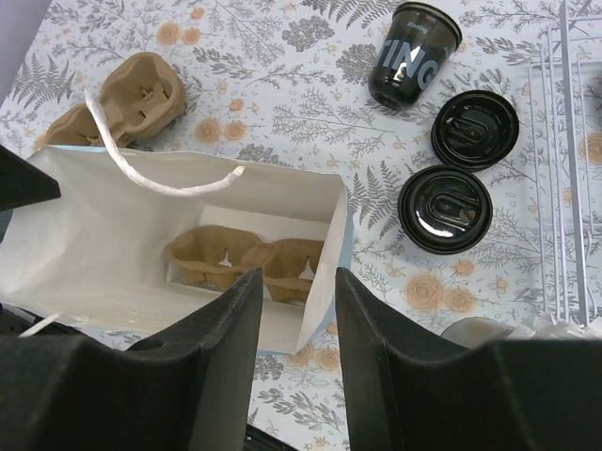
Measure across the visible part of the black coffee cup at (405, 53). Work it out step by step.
True span ≈ 6.9 cm
Edge pixels: (385, 40), (435, 73)
Span in the image = sqrt((435 - 385)^2 + (73 - 40)^2) = 60 px
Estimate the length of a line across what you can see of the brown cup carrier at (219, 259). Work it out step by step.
True span ≈ 15.3 cm
Edge pixels: (164, 251), (302, 272)
Span in the image = sqrt((302 - 164)^2 + (272 - 251)^2) = 140 px
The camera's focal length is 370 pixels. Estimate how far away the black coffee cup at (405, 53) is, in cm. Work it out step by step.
Distance = focal length * true span / span in the image = 370 * 6.9 / 60 = 42.5 cm
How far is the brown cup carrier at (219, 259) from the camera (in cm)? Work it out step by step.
Distance = focal length * true span / span in the image = 370 * 15.3 / 140 = 40.4 cm
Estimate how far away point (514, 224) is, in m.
0.436
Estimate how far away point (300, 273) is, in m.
0.432
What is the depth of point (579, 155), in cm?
43.4
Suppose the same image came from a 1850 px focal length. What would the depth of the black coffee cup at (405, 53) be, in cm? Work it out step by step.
Distance = focal length * true span / span in the image = 1850 * 6.9 / 60 = 212.8 cm
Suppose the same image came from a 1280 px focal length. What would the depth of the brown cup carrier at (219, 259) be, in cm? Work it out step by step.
Distance = focal length * true span / span in the image = 1280 * 15.3 / 140 = 139.9 cm
